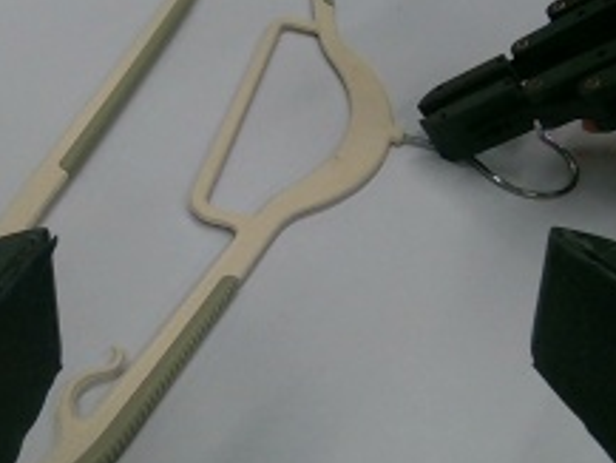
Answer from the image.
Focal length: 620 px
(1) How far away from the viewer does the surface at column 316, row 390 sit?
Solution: 18.8 centimeters.
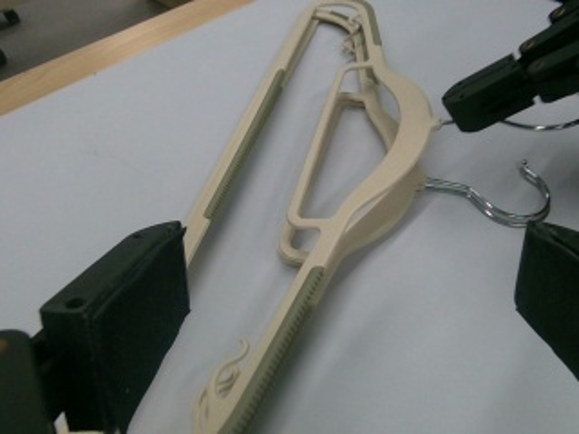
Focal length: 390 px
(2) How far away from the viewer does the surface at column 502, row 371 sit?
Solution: 17.6 centimeters.
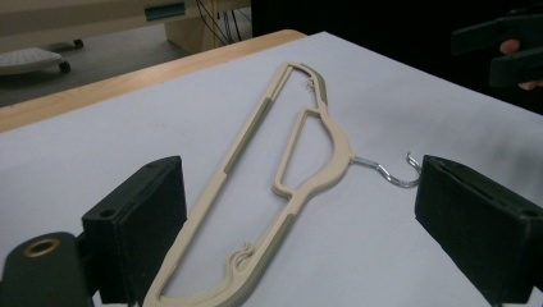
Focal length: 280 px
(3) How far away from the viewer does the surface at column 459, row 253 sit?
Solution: 7.6 centimeters.
